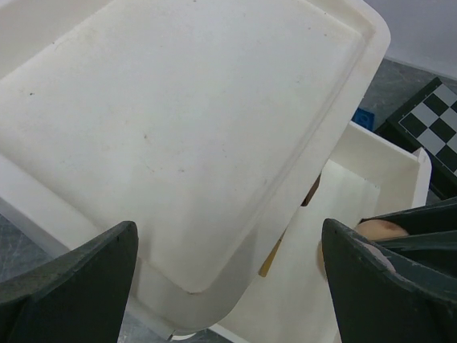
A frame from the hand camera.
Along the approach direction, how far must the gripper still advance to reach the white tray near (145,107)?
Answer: The white tray near (145,107) is 3.4 inches ahead.
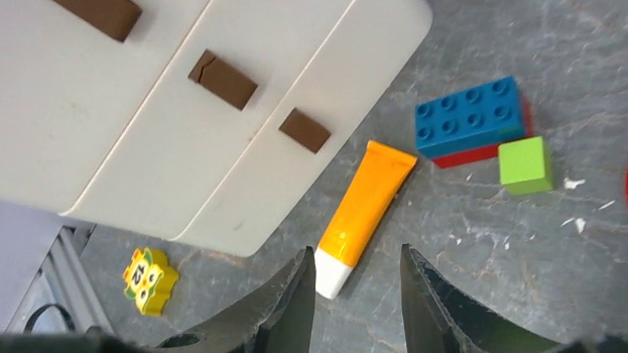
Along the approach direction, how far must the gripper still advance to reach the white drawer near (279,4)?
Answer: The white drawer near (279,4) is 7.4 inches ahead.
